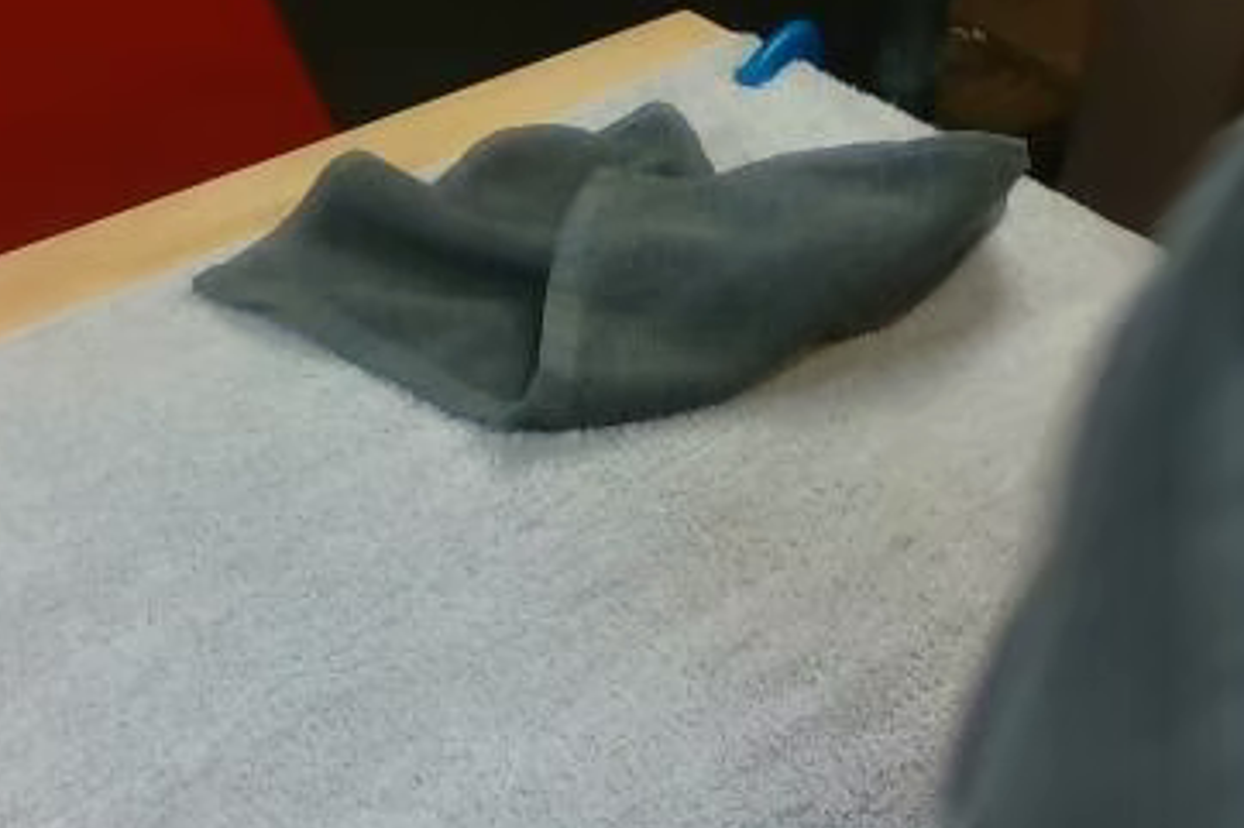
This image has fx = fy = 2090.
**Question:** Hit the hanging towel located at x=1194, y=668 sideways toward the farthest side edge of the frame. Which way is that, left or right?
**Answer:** left

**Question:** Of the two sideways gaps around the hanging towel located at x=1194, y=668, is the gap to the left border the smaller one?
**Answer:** no

